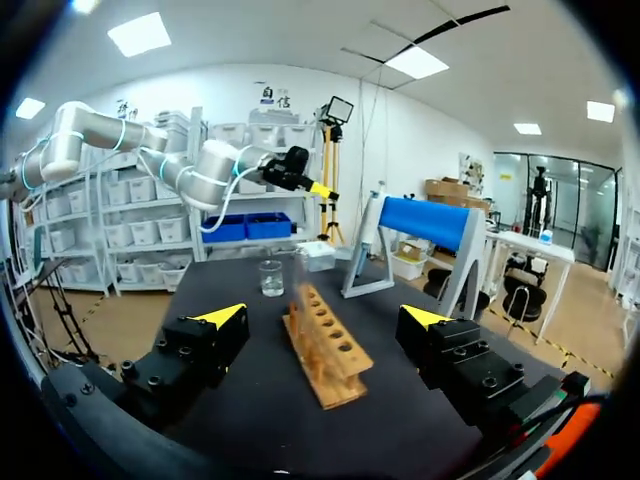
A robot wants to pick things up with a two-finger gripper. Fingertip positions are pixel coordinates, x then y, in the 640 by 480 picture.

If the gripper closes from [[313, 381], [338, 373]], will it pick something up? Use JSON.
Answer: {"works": false, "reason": "finger_hits_object"}

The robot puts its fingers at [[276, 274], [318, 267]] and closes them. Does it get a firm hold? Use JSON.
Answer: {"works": true}

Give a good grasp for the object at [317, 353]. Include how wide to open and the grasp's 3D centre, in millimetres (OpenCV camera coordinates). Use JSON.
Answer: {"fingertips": [[286, 274], [312, 270]], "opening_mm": 39, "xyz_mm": [-34, 54, 287]}

